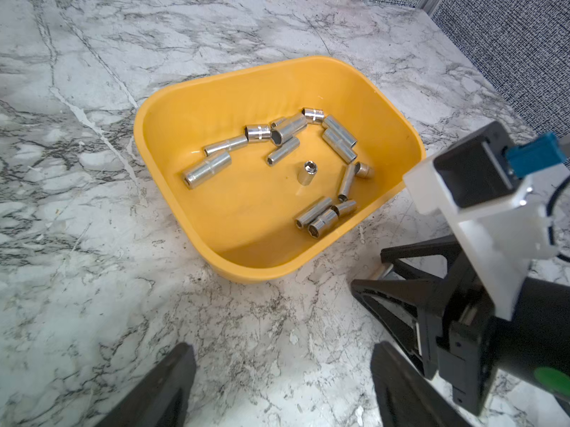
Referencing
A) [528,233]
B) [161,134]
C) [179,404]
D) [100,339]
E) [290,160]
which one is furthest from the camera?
[290,160]

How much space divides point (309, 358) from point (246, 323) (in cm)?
5.4

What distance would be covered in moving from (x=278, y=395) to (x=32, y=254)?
19.2cm

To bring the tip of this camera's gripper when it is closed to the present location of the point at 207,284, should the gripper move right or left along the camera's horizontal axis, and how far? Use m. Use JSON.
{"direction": "left", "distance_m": 0.058}

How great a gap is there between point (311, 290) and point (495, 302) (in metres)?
0.118

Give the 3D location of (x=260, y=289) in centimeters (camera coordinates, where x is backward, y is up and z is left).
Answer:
(-19.3, -5.8, 2.0)

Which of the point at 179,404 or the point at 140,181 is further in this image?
the point at 140,181

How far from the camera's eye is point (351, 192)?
26.3cm

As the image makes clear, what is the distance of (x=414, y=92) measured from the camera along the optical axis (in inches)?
16.07

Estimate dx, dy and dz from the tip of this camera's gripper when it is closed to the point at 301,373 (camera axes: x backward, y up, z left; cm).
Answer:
(-8.2, -5.9, -1.5)

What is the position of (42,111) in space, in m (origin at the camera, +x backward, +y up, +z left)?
(-0.205, 0.083, 0.211)

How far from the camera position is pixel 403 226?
26.7cm

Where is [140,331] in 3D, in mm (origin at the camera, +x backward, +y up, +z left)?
(-158, -75, 98)

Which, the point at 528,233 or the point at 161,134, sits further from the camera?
the point at 161,134

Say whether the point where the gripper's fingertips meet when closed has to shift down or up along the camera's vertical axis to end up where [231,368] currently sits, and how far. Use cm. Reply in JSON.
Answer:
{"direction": "down", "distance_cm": 5.0}

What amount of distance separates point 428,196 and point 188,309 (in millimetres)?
170

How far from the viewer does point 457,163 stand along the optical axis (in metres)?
0.116

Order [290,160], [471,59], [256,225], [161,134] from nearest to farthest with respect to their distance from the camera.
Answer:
[161,134]
[256,225]
[290,160]
[471,59]

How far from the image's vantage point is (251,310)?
0.184 m

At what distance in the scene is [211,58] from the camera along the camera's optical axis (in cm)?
29.6

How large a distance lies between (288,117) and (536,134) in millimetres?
520

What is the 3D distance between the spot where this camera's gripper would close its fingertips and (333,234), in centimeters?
8.3

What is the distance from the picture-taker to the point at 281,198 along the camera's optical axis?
23.5cm

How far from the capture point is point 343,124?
0.976ft

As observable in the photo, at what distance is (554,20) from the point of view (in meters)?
0.457

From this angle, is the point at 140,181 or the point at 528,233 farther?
the point at 140,181

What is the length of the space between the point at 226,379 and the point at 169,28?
364 mm
